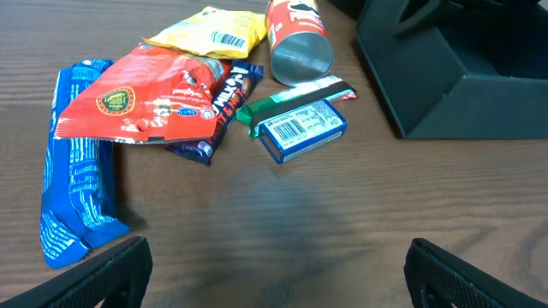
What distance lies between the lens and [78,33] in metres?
0.348

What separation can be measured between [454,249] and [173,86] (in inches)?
10.35

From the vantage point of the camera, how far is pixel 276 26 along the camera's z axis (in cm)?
29.2

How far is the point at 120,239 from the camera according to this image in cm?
20.1

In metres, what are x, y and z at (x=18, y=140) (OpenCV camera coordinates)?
(-0.228, -0.012, 0.243)

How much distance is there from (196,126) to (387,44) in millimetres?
218

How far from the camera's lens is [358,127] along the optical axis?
0.961ft

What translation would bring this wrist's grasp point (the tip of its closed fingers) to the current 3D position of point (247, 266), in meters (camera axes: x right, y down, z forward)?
(-0.019, 0.047, 0.103)

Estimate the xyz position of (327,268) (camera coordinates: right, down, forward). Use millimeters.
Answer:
(38, 83, 203)

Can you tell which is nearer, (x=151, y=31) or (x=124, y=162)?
(x=124, y=162)

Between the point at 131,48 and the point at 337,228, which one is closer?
the point at 337,228

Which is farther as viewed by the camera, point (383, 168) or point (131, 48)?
point (131, 48)

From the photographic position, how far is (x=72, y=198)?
0.175 metres

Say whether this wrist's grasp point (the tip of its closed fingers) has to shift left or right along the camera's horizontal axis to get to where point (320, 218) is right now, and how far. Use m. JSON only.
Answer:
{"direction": "right", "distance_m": 0.037}

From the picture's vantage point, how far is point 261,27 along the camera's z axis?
0.339m

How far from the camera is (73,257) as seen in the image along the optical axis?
18.2 centimetres

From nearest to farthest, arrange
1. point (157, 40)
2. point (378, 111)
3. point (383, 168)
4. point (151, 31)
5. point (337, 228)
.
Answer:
1. point (337, 228)
2. point (383, 168)
3. point (157, 40)
4. point (378, 111)
5. point (151, 31)

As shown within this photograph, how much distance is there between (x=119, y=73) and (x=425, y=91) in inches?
10.56

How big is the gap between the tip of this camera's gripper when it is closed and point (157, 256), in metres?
0.137

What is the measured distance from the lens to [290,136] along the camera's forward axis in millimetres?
246

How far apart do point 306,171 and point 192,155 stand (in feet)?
0.332

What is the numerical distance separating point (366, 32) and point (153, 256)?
32.5cm

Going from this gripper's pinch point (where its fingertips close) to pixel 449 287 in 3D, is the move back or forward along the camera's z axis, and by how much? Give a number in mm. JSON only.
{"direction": "back", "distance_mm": 23}

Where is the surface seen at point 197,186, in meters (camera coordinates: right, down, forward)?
(-0.066, 0.027, 0.233)

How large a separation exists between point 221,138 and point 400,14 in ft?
0.684

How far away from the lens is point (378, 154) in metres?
0.273

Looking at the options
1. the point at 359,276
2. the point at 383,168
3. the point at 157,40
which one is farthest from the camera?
the point at 157,40
